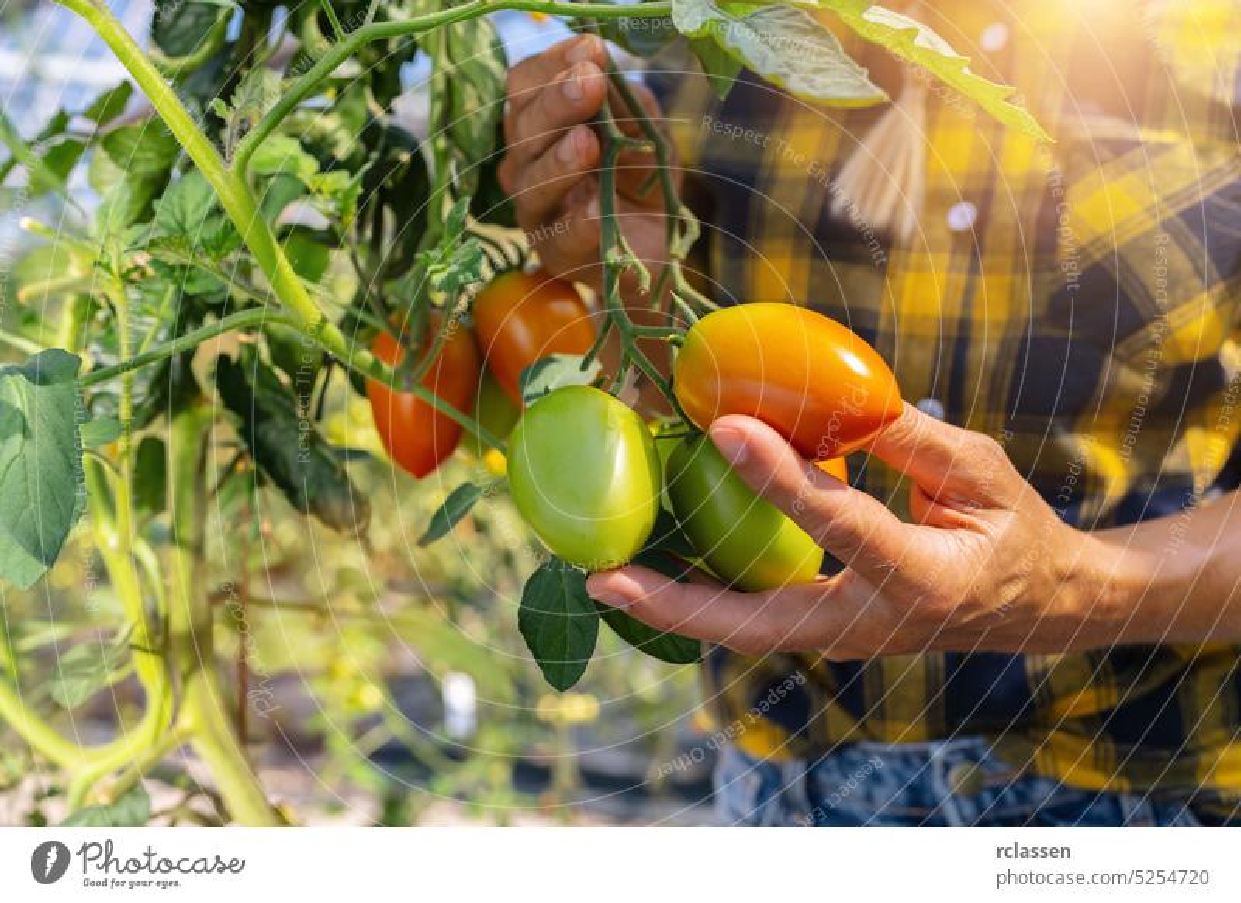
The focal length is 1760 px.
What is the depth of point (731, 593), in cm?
56.0
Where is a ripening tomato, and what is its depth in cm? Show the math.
Location: (787, 377)
Edge pixels: (681, 348), (900, 408)
Apparent size = √((900 − 681)² + (408 − 348)²) = 227 px
True size ≈ 6.8 cm
Depth = focal length × true size ÷ apparent size = 1760 × 6.8 ÷ 227 = 52.7 cm
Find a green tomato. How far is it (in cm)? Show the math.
Location: (585, 477)
Edge pixels: (557, 390), (615, 567)
Apparent size = √((615 − 557)² + (567 − 390)²) = 186 px
True size ≈ 5.5 cm
Depth = focal length × true size ÷ apparent size = 1760 × 5.5 ÷ 186 = 52.0 cm
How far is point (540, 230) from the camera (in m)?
0.679
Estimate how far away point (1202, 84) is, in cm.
74.8
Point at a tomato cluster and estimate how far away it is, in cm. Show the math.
Location: (683, 469)
Edge pixels: (525, 518), (888, 370)
Apparent size = √((888 − 525)² + (518 − 370)²) = 392 px
True size ≈ 11.7 cm
Depth = focal length × true size ÷ apparent size = 1760 × 11.7 ÷ 392 = 52.5 cm
